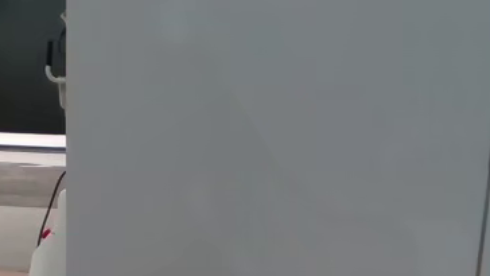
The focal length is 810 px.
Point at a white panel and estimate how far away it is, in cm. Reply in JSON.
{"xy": [277, 113], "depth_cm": 74.5}
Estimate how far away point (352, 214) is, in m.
0.755
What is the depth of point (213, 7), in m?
0.734
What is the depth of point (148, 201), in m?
0.787
